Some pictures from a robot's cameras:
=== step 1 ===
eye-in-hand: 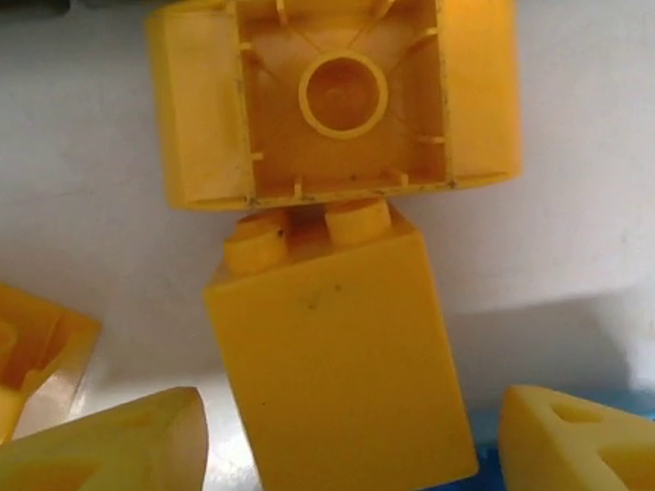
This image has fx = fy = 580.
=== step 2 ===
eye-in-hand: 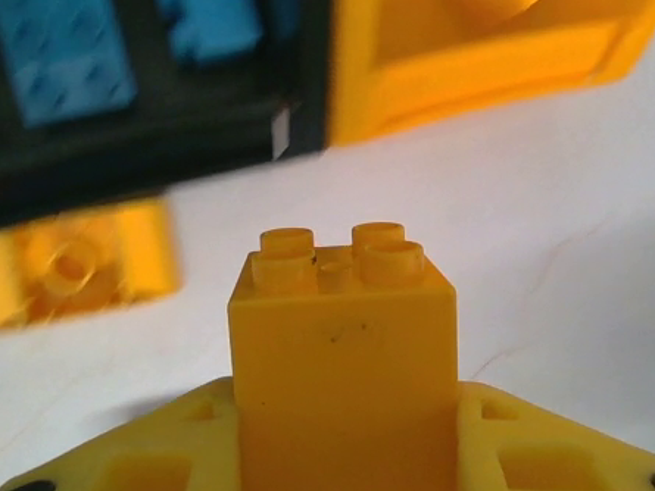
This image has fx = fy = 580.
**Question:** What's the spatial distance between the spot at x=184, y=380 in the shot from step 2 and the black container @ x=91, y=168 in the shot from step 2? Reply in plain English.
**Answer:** A string stretched from the spot at x=184, y=380 in the shot from step 2 to the black container @ x=91, y=168 in the shot from step 2 would measure 8.7 centimetres.

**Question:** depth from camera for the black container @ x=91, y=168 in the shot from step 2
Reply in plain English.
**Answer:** Measured from the camera, the black container @ x=91, y=168 in the shot from step 2 is 15.9 centimetres away.

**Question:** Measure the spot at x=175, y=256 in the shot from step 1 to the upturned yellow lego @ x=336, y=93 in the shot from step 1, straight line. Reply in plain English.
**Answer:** The distance from the spot at x=175, y=256 in the shot from step 1 to the upturned yellow lego @ x=336, y=93 in the shot from step 1 is 4.5 centimetres.

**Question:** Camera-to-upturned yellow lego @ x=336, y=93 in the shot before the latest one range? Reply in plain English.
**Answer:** The camera is separated from the upturned yellow lego @ x=336, y=93 in the shot before the latest one by 9.1 centimetres.

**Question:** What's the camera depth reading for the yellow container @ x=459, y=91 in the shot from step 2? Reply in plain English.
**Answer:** The z-distance from the camera to the yellow container @ x=459, y=91 in the shot from step 2 is 18.7 centimetres.

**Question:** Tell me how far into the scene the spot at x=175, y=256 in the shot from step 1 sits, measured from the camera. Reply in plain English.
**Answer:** Along the camera's viewing axis, the spot at x=175, y=256 in the shot from step 1 is 11.1 centimetres out.

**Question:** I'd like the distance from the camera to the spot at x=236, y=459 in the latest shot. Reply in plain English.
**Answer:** Along the camera's viewing axis, the spot at x=236, y=459 in the latest shot is 7.1 centimetres out.

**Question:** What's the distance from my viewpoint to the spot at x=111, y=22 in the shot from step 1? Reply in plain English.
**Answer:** Relative to the camera, the spot at x=111, y=22 in the shot from step 1 sits at a depth of 10.1 centimetres.

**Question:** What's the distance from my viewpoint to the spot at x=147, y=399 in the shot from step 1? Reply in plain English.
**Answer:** The camera sees the spot at x=147, y=399 in the shot from step 1 at a depth of 8.9 centimetres.

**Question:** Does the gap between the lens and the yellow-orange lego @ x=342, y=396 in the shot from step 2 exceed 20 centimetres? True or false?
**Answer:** False.

